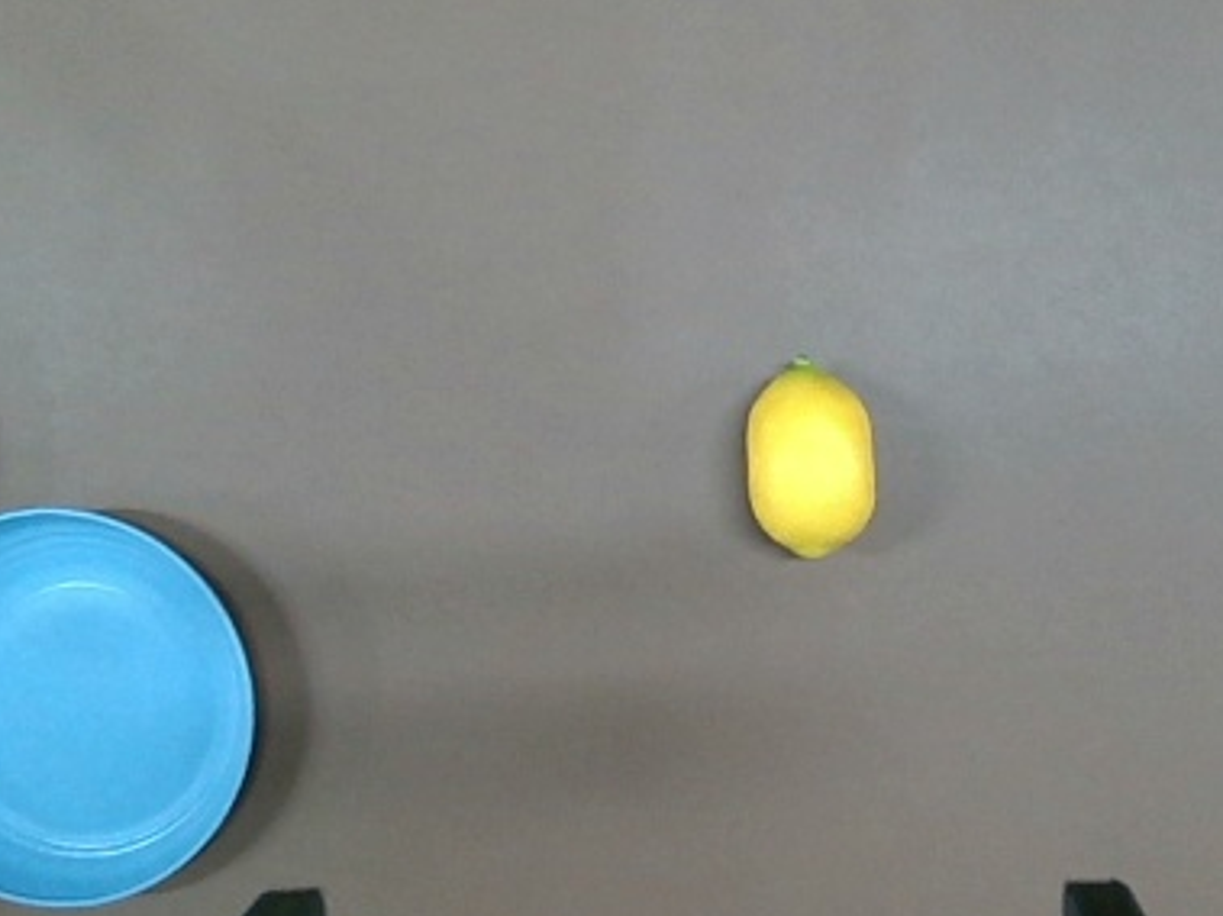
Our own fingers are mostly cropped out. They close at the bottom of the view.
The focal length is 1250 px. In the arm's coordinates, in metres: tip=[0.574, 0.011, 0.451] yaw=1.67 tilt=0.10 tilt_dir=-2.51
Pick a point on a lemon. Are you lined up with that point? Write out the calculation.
Lemon: at (808, 424)
Spot straight below the gripper: (796, 550)
Error right in the picture ≈ 0.007 m
Error up in the picture ≈ 0.058 m
Picture right, in the arm's axes = (cos(yaw), sin(yaw)) = (cos(1.67), sin(1.67)) = (-0.099, 0.995)
Picture up, in the arm's axes = (-sin(yaw), cos(yaw)) = (-0.995, -0.099)
Move = error right × picture right + error up × picture up = 0.007 × (-0.099, 0.995) + 0.058 × (-0.995, -0.099) = (-0.058, 0.001) m
Target = tip + move = (0.574, 0.011) + (-0.058, 0.001) = (0.516, 0.012) m
Distance to move = √((-0.058)² + 0.001²) = 0.058 m
Lined up (within 0.02 m)? 0.058 ≥ 0.02, so no
